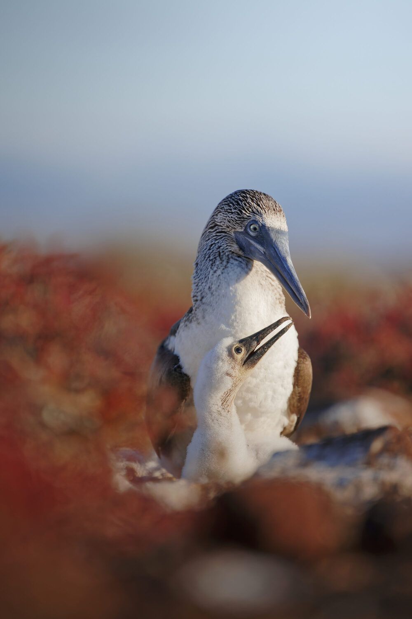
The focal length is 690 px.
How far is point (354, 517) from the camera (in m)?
0.507
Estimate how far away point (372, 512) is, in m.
0.512
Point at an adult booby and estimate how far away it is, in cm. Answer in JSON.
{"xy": [235, 314], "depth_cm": 80.5}
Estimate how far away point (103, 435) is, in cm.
51.6
